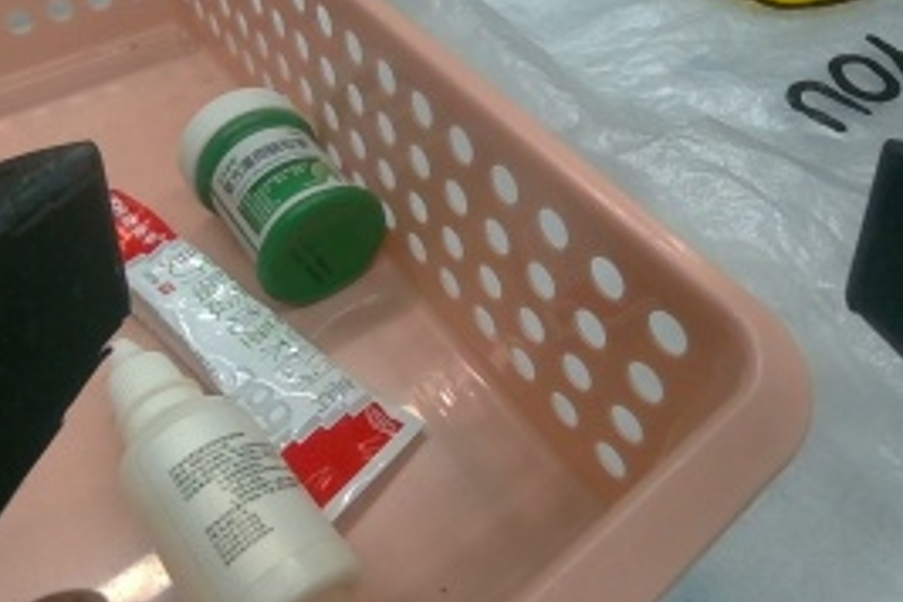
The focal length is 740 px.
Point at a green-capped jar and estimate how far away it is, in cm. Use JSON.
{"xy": [302, 218], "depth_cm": 19.0}
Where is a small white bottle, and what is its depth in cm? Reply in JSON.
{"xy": [258, 559], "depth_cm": 13.8}
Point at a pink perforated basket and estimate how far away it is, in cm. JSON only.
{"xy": [596, 373], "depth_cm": 15.2}
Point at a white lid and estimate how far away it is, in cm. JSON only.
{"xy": [251, 99], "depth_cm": 21.4}
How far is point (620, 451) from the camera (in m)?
0.155
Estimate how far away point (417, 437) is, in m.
0.186
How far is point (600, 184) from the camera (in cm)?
13.3
